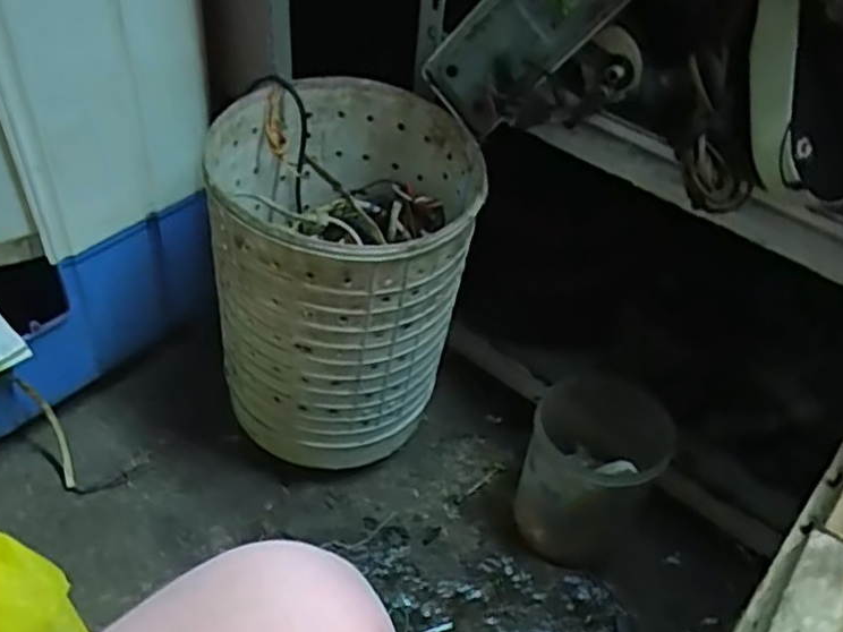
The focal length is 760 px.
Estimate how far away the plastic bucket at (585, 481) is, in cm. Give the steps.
Edge pixels: (585, 375), (585, 564)
Actual span: about 20.9 cm
Apparent span = 564 - 375 = 189 px
Depth = focal length * actual span / apparent span = 760 * 20.9 / 189 = 84.0 cm
